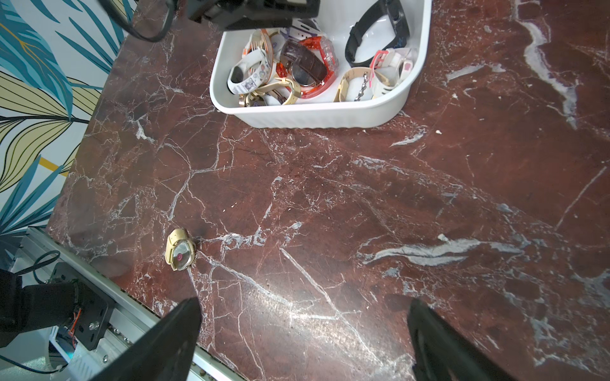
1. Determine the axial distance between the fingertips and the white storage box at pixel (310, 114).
0.171 m.
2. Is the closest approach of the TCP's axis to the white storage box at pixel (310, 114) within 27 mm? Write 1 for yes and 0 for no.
0
